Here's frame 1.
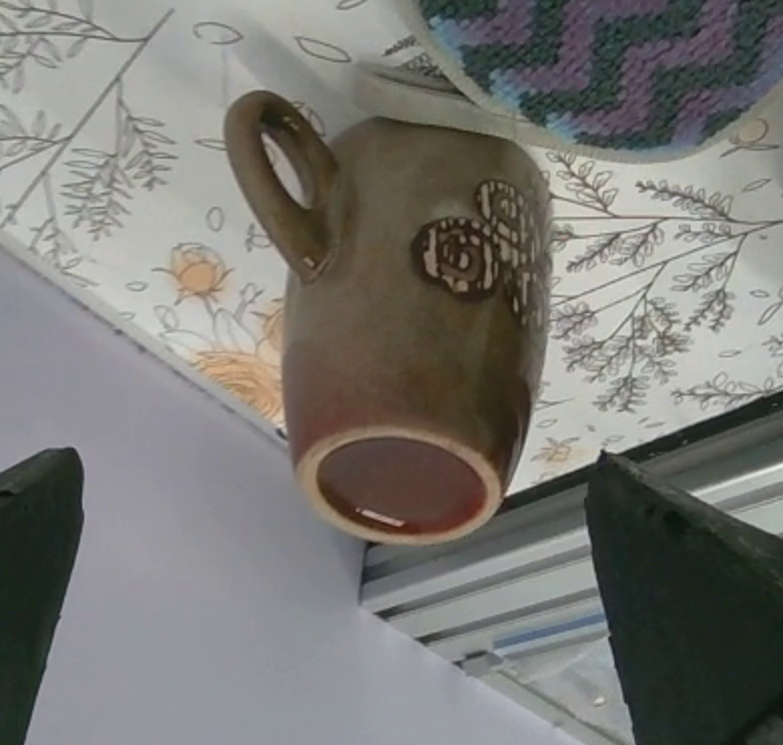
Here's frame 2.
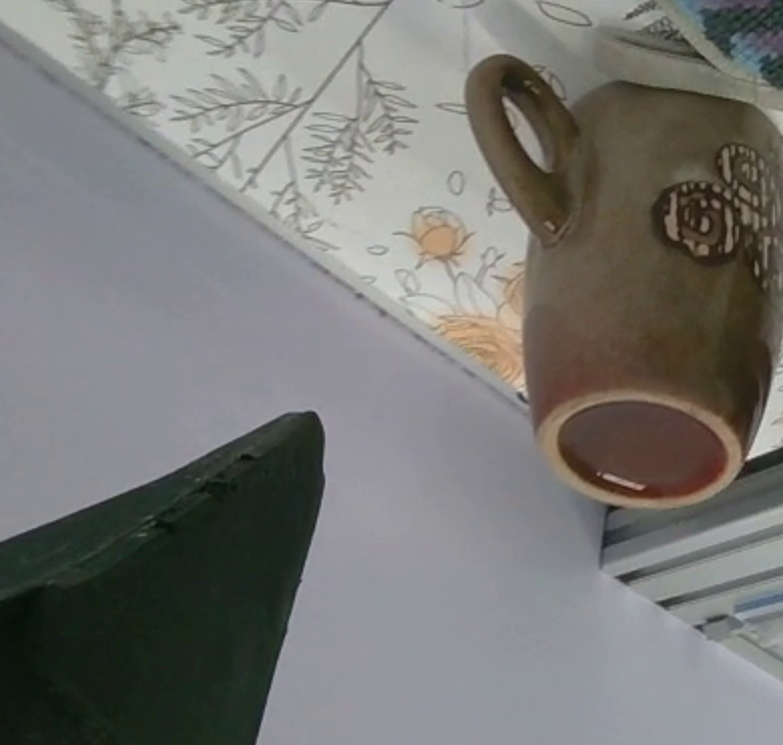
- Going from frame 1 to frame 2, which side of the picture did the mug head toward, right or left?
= right
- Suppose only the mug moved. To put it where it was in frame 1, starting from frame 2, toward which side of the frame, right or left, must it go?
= left
